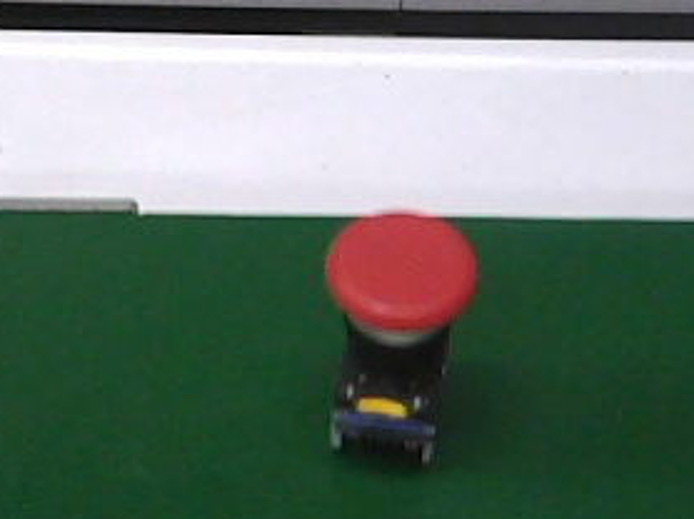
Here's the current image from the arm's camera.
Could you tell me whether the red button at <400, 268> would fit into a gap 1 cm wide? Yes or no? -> no
